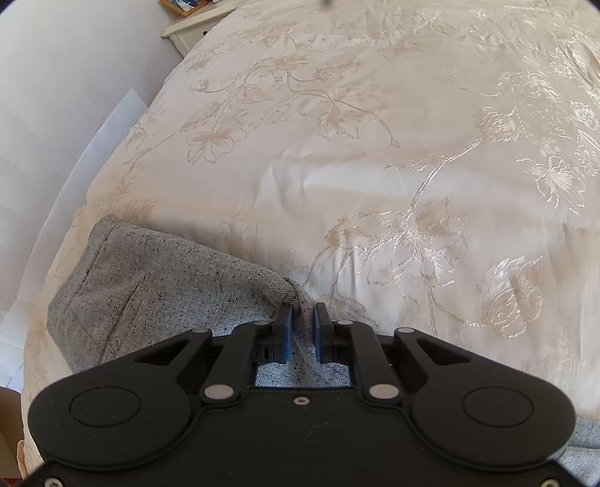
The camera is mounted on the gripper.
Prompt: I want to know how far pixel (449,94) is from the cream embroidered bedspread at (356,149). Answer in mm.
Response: 138 millimeters

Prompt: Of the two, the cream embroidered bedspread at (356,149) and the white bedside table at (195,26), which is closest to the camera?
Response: The cream embroidered bedspread

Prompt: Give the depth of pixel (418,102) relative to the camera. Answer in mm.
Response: 242 millimeters

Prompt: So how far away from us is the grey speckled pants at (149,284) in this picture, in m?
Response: 0.179 meters

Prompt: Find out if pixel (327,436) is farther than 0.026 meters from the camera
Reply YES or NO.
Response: YES

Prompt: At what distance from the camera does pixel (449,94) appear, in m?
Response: 0.240 meters

